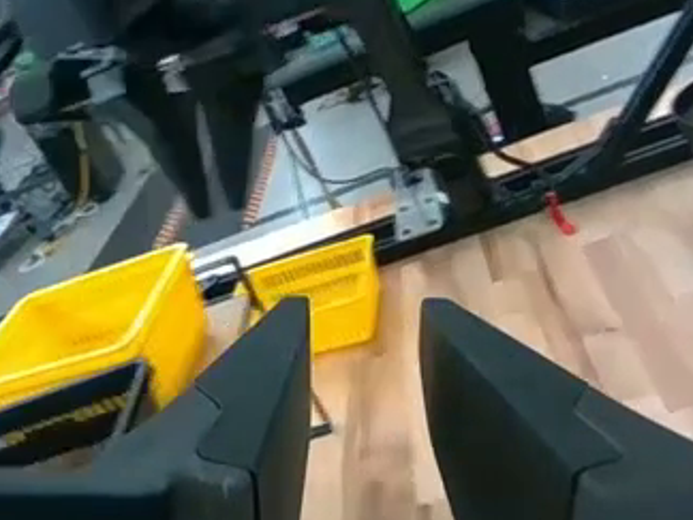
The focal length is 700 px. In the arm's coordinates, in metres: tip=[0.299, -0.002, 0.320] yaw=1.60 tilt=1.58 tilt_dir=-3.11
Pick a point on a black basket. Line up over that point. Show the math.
Black basket: at (56, 426)
Spot straight below the gripper: below the image
Gap right in the image ≈ -0.231 m
Gap up in the image ≈ 0.250 m
Image right, in the arm's axes = (cos(yaw), sin(yaw)) = (cos(1.60), sin(1.60)) = (-0.029, 1.000)
Image up, in the arm's axes = (-sin(yaw), cos(yaw)) = (-1.000, -0.029)
Move = gap right * image right + gap up * image up = -0.231 * (-0.029, 1.000) + 0.250 * (-1.000, -0.029) = (-0.243, -0.238) m
Goal = tip + move = (0.299, -0.002) + (-0.243, -0.238) = (0.056, -0.240) m
Distance to move = sqrt((-0.243)^2 + (-0.238)^2) = 0.340 m
Lined up already (within 0.02 m)? 0.340 >= 0.02, so no
